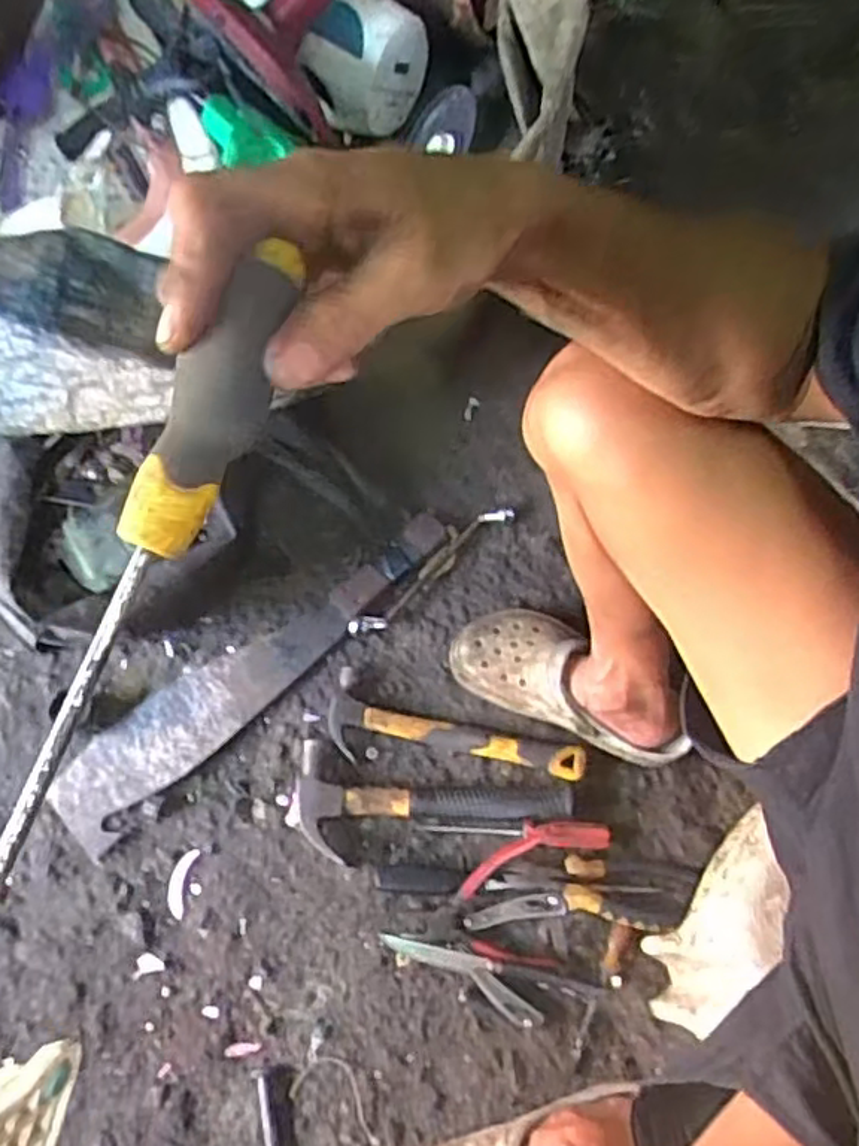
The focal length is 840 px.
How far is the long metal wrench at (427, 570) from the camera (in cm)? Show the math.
Edges: (353, 638), (510, 507)
Physical span across the line of sight ≈ 24.1 cm
Span in pixels = sqrt((510 - 353)^2 + (638 - 507)^2) = 204 px
Distance from the camera = focal length * physical span / span in pixels = 840 * 24.1 / 204 = 99.2 cm
